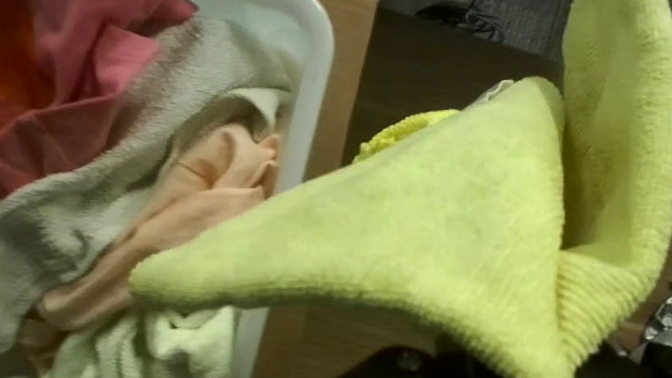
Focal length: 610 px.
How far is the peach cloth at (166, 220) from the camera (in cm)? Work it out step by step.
Real size: about 16.9 cm
Edge pixels: (42, 319), (274, 135)
Size in the image = sqrt((274 - 42)^2 + (319 - 135)^2) = 296 px
Depth = focal length * real size / size in the image = 610 * 16.9 / 296 = 34.8 cm
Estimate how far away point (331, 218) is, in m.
0.128
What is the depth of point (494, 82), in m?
0.714
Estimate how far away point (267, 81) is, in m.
0.376
